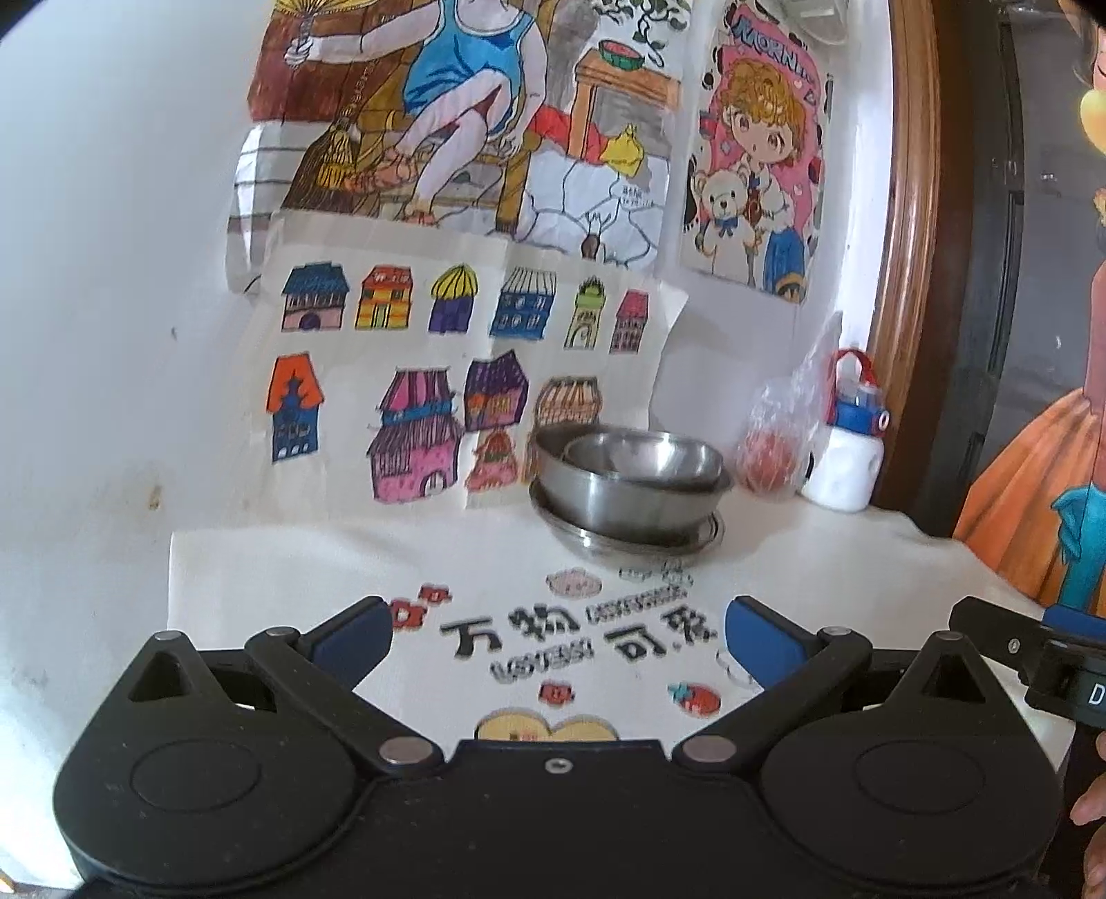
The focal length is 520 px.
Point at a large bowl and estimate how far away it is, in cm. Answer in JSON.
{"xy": [625, 494], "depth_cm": 35.5}
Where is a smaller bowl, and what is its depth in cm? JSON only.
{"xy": [643, 453], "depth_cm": 45.3}
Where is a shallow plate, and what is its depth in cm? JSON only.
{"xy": [625, 546], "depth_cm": 36.8}
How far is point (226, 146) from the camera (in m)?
0.243
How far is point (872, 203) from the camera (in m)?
0.572
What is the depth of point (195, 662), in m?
0.070
